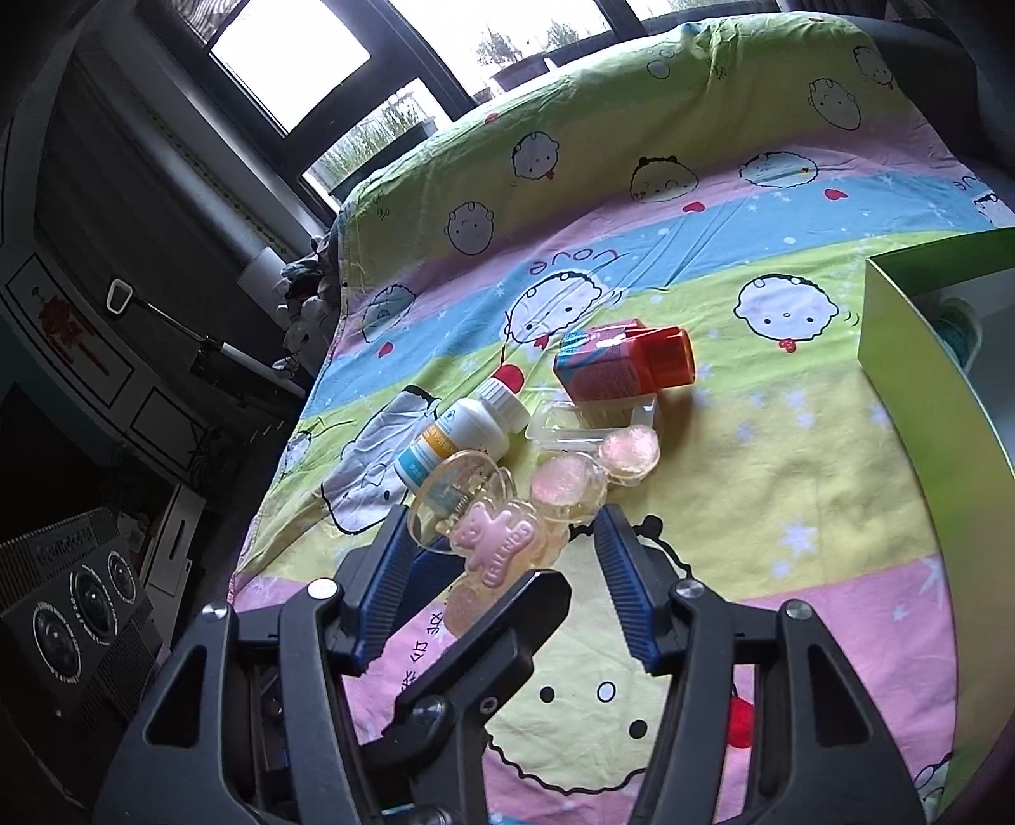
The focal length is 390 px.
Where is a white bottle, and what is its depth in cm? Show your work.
Pixel: (481, 422)
Edges: (410, 490), (516, 396)
Size in the image = √((516 − 410)² + (490 − 396)²) = 142 px
Real size ≈ 9.5 cm
Distance = focal length × real size / size in the image = 390 × 9.5 / 142 = 26.1 cm
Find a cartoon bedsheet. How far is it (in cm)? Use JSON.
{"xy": [713, 179], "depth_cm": 35.9}
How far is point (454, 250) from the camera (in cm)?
54.5
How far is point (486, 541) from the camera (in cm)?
10.4
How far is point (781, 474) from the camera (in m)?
0.165
